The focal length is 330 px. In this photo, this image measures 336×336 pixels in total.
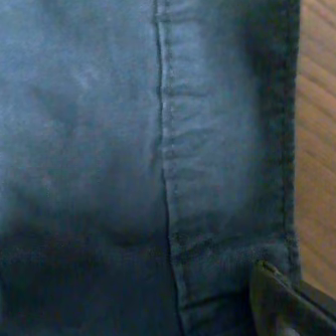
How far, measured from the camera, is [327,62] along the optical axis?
0.115 m

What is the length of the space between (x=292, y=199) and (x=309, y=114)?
2.7cm

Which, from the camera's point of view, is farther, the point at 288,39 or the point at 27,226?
the point at 288,39

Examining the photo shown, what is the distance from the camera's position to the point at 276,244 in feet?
0.351

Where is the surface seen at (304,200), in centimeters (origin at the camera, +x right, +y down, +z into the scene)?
(4.1, 1.0, 11.1)

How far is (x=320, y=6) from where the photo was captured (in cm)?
11.5

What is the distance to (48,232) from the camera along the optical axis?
93mm

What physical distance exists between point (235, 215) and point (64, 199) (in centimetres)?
5.2

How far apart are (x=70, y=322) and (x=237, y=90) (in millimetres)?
88

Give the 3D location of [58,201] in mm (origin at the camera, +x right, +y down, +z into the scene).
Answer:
(-33, 10, 94)

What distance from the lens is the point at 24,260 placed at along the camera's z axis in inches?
3.60

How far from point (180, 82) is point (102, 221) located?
0.048 meters

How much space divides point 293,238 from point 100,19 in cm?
9.0

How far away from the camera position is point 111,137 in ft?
0.321

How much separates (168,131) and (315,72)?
0.169 feet

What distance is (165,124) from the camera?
3.96 inches

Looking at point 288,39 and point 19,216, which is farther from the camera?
point 288,39

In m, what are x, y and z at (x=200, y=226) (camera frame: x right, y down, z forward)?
(0.009, 0.018, 0.102)

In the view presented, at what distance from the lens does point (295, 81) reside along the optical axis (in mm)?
113

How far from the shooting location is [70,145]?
3.77 inches
